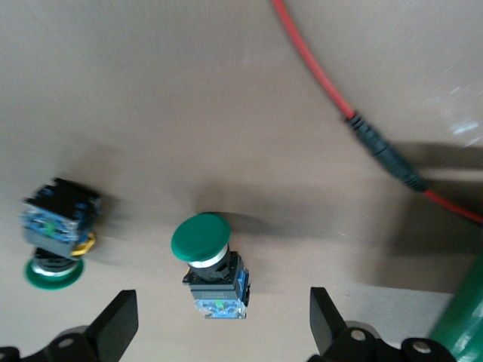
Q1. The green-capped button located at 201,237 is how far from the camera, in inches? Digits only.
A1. 7.3

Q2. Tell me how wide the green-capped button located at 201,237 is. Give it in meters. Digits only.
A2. 0.039

